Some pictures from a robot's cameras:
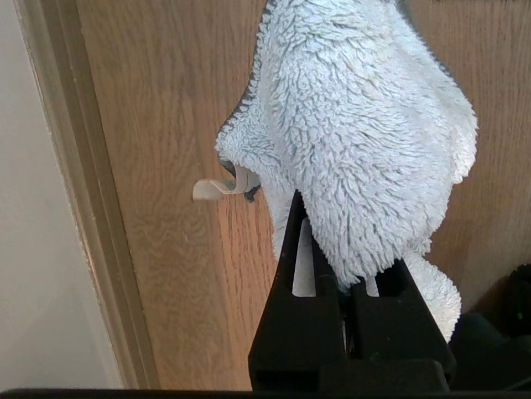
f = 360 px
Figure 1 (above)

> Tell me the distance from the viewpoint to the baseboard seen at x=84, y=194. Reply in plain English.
From where the picture was taken, the baseboard seen at x=84, y=194 is about 461 mm away.
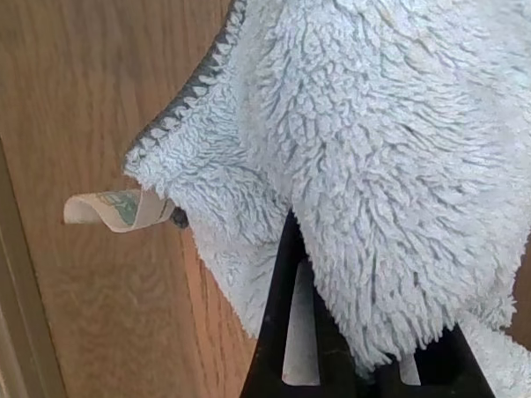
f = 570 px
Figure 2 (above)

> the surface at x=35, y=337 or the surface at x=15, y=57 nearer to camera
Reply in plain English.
Between the surface at x=35, y=337 and the surface at x=15, y=57, the one that comes first in depth is the surface at x=15, y=57.
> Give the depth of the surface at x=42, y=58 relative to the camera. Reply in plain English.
The depth of the surface at x=42, y=58 is 452 mm.
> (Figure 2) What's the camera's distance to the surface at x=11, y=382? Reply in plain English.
The distance between the camera and the surface at x=11, y=382 comes out to 501 mm.
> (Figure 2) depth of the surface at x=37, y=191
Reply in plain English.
The camera is separated from the surface at x=37, y=191 by 489 mm.
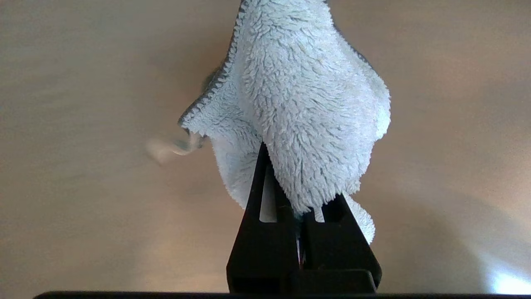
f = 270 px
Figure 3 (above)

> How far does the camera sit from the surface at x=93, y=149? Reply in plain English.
The distance from the camera to the surface at x=93, y=149 is 232 mm.
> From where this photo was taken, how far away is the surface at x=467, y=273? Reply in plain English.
The surface at x=467, y=273 lies at roughly 445 mm from the camera.
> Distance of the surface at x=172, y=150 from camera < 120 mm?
no
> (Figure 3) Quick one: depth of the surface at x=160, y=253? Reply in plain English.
The depth of the surface at x=160, y=253 is 286 mm.
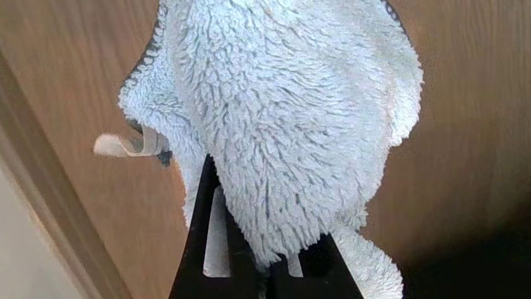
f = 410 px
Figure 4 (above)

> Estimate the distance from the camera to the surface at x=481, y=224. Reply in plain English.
The depth at the surface at x=481, y=224 is 522 mm.
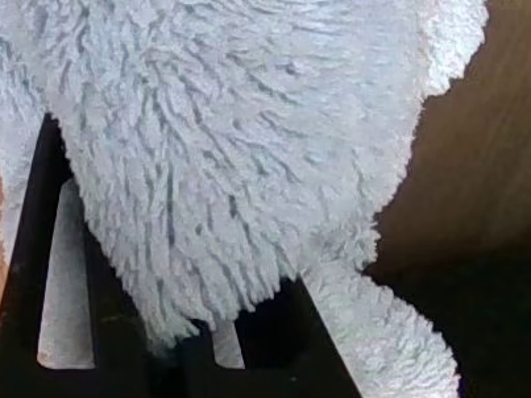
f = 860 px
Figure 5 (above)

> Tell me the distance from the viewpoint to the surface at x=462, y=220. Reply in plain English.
In this image, the depth of the surface at x=462, y=220 is roughly 561 mm.
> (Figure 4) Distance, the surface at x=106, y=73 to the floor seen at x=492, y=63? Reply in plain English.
The real-world distance between the surface at x=106, y=73 and the floor seen at x=492, y=63 is approximately 379 mm.
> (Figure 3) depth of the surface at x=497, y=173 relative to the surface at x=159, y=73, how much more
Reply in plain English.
The front-to-back separation from the surface at x=159, y=73 back to the surface at x=497, y=173 is 149 mm.
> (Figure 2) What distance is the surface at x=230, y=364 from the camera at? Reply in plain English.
Looking through the camera, the surface at x=230, y=364 is about 535 mm away.
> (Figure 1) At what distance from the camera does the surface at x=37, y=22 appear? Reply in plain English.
The distance between the lens and the surface at x=37, y=22 is 389 mm.
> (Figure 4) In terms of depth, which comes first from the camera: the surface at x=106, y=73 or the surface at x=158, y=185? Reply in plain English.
Out of the surface at x=106, y=73 and the surface at x=158, y=185, closest to the camera is the surface at x=106, y=73.
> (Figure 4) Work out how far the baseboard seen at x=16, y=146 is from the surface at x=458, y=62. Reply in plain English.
The estimated distance from the surface at x=458, y=62 to the baseboard seen at x=16, y=146 is 456 mm.
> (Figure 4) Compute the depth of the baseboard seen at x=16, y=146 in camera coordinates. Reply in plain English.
The z-distance from the camera to the baseboard seen at x=16, y=146 is 408 mm.
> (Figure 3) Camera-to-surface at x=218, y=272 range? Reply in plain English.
The surface at x=218, y=272 lies at roughly 316 mm from the camera.
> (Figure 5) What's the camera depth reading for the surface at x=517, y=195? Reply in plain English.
As far as I can tell, the surface at x=517, y=195 is 553 mm from the camera.
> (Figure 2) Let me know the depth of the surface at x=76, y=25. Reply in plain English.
The surface at x=76, y=25 appears at a camera distance of 441 mm.
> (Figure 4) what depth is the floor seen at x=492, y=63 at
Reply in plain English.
Along the camera's viewing axis, the floor seen at x=492, y=63 is 432 mm out.
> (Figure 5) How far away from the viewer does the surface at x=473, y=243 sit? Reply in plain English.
The camera sees the surface at x=473, y=243 at a depth of 574 mm.
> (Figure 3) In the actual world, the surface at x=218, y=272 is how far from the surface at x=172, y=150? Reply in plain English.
The actual distance between the surface at x=218, y=272 and the surface at x=172, y=150 is close to 158 mm.
